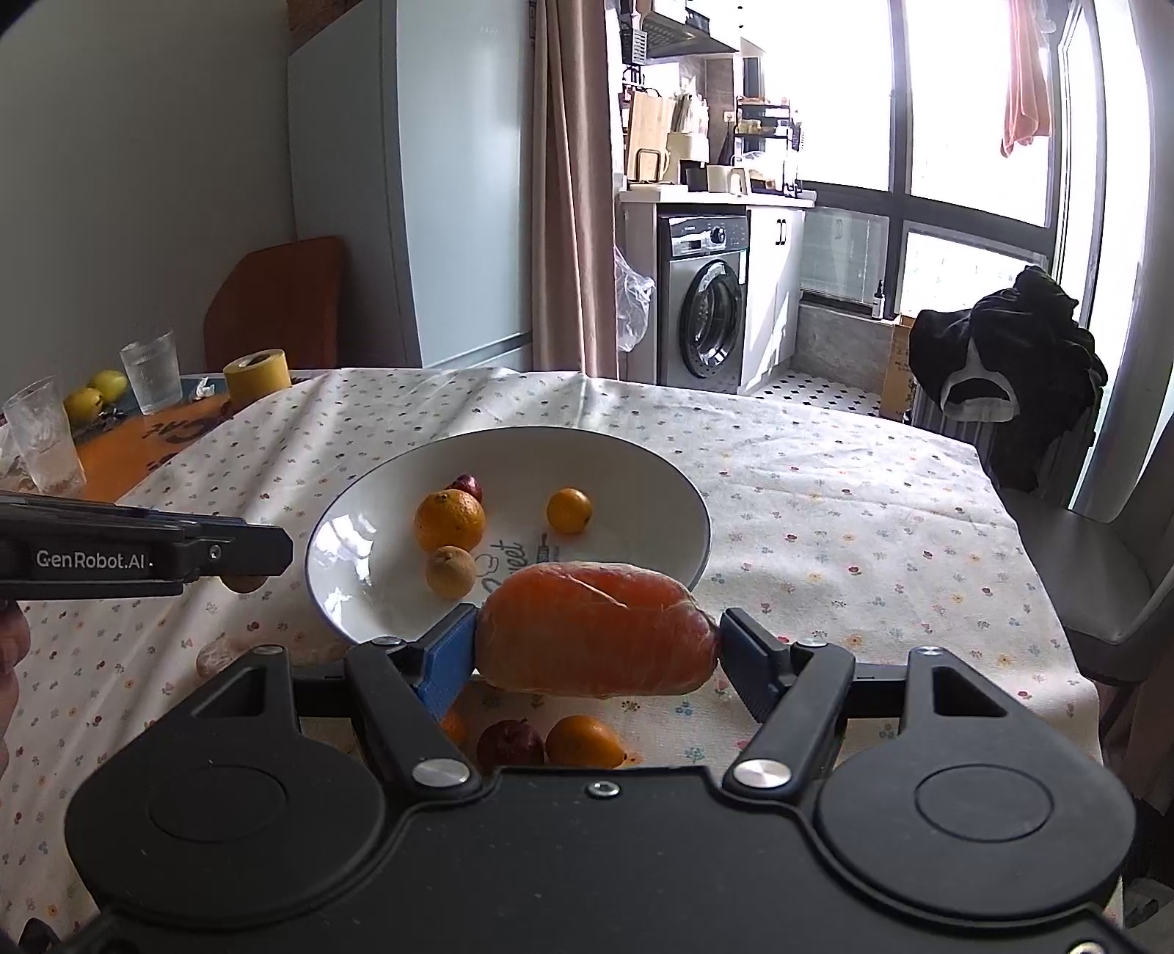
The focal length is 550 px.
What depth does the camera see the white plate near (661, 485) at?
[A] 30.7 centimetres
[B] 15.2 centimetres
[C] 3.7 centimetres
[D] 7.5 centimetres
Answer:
A
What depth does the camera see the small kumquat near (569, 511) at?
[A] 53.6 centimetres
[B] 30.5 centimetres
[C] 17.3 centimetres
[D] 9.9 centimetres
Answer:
B
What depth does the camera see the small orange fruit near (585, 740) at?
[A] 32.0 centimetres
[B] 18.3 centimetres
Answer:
B
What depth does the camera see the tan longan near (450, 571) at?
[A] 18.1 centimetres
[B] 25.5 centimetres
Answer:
B
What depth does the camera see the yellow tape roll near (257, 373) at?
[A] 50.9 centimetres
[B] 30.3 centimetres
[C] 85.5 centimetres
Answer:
A
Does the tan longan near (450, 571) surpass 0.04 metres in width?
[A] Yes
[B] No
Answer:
B
